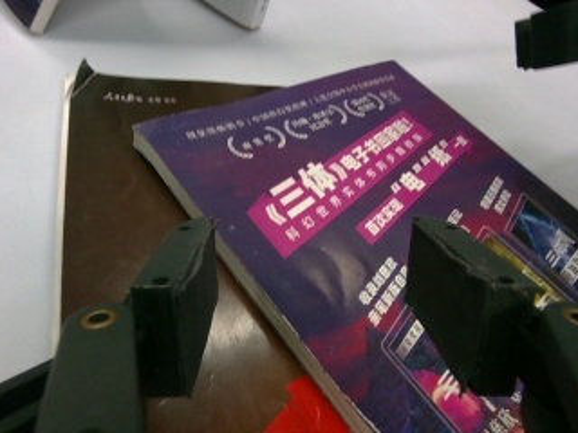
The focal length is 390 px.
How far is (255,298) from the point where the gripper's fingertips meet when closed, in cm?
3.6

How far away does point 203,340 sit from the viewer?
0.08 m

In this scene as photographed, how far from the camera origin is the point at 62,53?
0.663 feet

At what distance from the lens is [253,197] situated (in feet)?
0.52

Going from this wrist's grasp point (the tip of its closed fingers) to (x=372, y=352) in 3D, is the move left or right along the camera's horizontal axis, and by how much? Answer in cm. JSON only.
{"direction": "right", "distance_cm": 2.1}

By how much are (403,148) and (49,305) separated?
174mm

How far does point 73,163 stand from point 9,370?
0.261 ft

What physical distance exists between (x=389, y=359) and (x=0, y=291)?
128 mm

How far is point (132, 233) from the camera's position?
143 millimetres

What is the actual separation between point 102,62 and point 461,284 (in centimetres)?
20.9

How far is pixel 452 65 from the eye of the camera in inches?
12.32

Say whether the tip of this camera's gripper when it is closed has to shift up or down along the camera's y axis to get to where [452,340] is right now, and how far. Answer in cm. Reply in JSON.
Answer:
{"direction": "down", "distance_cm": 1.7}

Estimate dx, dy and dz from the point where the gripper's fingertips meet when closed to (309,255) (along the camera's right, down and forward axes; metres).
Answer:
(0.000, 0.007, 0.035)

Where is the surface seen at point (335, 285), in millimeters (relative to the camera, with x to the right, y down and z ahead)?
(17, 25, 143)

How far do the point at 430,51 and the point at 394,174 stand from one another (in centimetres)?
18.2

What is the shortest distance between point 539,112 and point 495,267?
28.5 centimetres

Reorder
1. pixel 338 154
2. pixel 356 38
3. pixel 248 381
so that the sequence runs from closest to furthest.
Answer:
pixel 248 381, pixel 338 154, pixel 356 38

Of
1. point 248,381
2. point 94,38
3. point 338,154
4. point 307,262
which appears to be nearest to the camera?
point 248,381

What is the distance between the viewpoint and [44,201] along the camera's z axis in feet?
0.48

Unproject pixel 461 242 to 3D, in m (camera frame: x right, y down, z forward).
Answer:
(0.038, 0.006, 0.087)

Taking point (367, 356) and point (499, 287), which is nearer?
point (499, 287)

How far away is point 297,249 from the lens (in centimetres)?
14.8

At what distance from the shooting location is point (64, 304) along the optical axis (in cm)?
12.1

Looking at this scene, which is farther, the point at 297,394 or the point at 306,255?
the point at 306,255

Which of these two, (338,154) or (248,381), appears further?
(338,154)

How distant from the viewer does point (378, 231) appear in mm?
168

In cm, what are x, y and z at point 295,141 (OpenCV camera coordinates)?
(0.3, -3.6, 18.8)
